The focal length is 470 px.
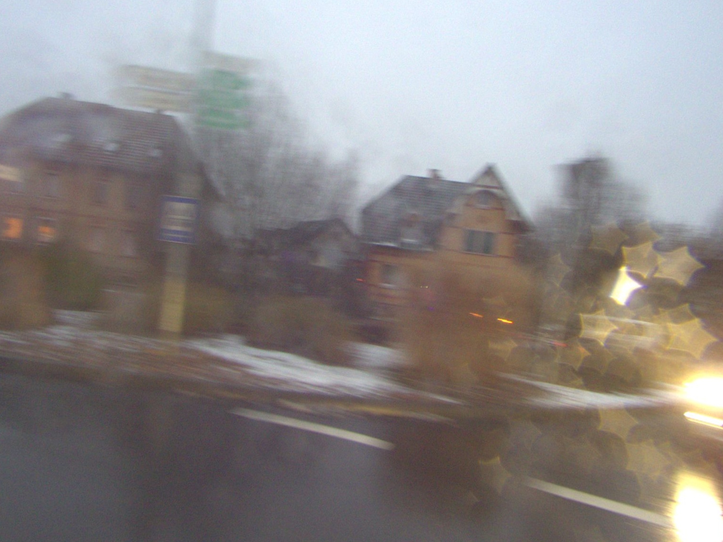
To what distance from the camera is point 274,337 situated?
905 cm

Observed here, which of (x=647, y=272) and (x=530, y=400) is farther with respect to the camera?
(x=647, y=272)

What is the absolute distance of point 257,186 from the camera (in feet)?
41.3

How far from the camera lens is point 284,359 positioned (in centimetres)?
739

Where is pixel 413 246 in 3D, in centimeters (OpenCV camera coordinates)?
(335, -152, 3032)

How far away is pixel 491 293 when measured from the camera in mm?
7489

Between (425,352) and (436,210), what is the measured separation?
2657 cm

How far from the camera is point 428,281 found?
772 cm

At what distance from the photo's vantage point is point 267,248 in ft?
45.0

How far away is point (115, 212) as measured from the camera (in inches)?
1194

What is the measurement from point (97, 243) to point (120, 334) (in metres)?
26.5

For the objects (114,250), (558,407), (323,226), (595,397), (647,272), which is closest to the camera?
(558,407)

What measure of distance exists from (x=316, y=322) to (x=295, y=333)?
472 mm

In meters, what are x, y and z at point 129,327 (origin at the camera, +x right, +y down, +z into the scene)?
(-4.47, 1.04, 8.83)

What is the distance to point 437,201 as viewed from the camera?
3378cm

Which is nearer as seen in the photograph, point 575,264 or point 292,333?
point 292,333

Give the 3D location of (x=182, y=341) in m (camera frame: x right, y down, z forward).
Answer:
(-3.16, 1.19, 8.10)

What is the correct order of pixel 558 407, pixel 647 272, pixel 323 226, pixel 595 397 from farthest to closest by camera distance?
pixel 647 272, pixel 323 226, pixel 595 397, pixel 558 407

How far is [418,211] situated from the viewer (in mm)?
30325

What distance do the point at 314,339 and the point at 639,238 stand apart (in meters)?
11.7

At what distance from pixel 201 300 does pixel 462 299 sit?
197 inches

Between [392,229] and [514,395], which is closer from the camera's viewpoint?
[514,395]

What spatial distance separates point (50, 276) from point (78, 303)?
36.1 inches
